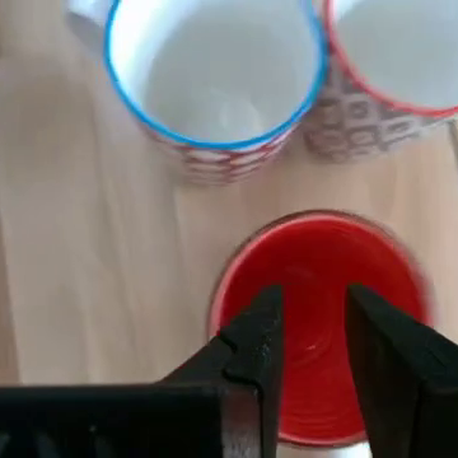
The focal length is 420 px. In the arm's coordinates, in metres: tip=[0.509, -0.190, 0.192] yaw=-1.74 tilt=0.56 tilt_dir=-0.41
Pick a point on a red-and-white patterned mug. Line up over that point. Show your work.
Red-and-white patterned mug: at (425, 52)
Going straight down, the gripper lands at: (254, 306)
Offset right in the image ≈ 0.062 m
Offset up in the image ≈ 0.110 m
Image right, in the arm's axes = (cos(yaw), sin(yaw)) = (cos(-1.74), sin(-1.74)) = (-0.168, -0.986)
Image up, in the arm's axes = (-sin(yaw), cos(yaw)) = (0.986, -0.168)
Move = offset right × image right + offset up × image up = 0.062 × (-0.168, -0.986) + 0.110 × (0.986, -0.168) = (0.098, -0.080) m
Target = tip + move = (0.509, -0.190) + (0.098, -0.080) = (0.607, -0.270) m
Distance to move = √(0.098² + (-0.080)²) = 0.127 m
Lined up already (within 0.02 m)? 0.127 ≥ 0.02, so no
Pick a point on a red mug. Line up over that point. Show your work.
Red mug: at (319, 249)
Going straight down, the gripper lands at: (254, 306)
Offset right in the image ≈ 0.016 m
Offset up in the image ≈ 0.022 m
Image right, in the arm's axes = (cos(yaw), sin(yaw)) = (cos(-1.74), sin(-1.74)) = (-0.168, -0.986)
Image up, in the arm's axes = (-sin(yaw), cos(yaw)) = (0.986, -0.168)
Move = offset right × image right + offset up × image up = 0.016 × (-0.168, -0.986) + 0.022 × (0.986, -0.168) = (0.019, -0.019) m
Target = tip + move = (0.509, -0.190) + (0.019, -0.019) = (0.528, -0.209) m
Distance to move = √(0.019² + (-0.019)²) = 0.027 m
Lined up already (within 0.02 m)? 0.027 ≥ 0.02, so no
